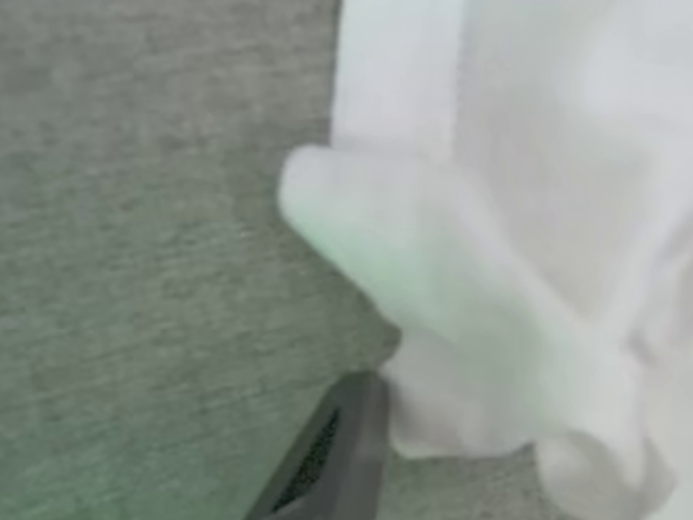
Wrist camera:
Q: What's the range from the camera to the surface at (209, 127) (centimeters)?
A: Looks like 14.3 cm.
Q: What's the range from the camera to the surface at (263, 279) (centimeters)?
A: Looks like 14.1 cm.
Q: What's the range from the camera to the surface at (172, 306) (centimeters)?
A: Looks like 14.0 cm.
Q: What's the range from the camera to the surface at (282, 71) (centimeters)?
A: Looks like 14.5 cm.
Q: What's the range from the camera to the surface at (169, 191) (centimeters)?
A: Looks like 14.1 cm.
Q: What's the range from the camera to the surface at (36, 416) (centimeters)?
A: Looks like 13.7 cm.
